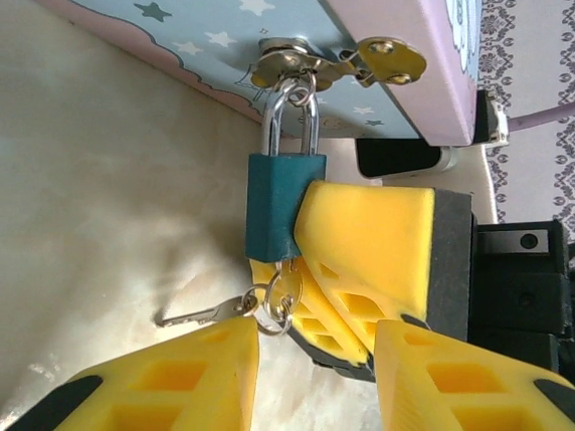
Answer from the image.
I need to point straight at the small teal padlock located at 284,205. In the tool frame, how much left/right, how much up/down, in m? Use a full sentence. The alignment correction needed for the small teal padlock located at 284,205 in the gripper's own frame is 0.008 m left and 0.028 m up.
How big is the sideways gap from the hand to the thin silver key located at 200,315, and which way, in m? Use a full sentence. The lateral offset of the thin silver key located at 200,315 from the gripper fingertips is 0.038 m left.
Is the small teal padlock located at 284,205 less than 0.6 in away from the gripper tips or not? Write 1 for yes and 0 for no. 0
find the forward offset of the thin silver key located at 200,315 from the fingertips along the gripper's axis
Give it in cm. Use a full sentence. The forward distance from the fingertips along the gripper's pointing direction to the thin silver key located at 200,315 is 2.8 cm.
